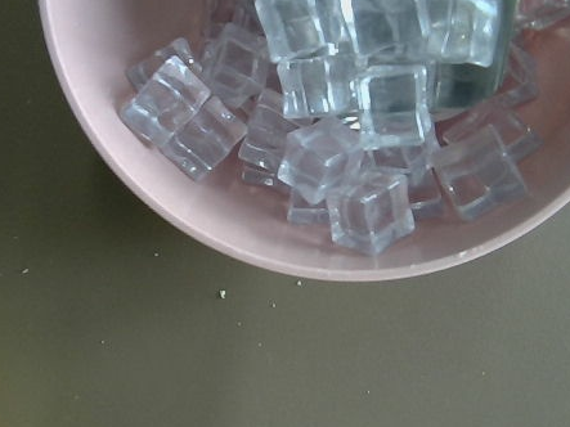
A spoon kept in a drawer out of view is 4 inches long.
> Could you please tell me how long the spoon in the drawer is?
The spoon in the drawer is 4 inches long.
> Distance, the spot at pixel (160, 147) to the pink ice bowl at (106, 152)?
1.3 in
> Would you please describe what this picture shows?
A pink bowl filled with clear, ice-like cubes sits on a dull greenish-brown surface with a few tiny specks scattered on it.
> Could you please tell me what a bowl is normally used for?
Holding food or other items
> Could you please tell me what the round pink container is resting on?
A greenish-brown surface
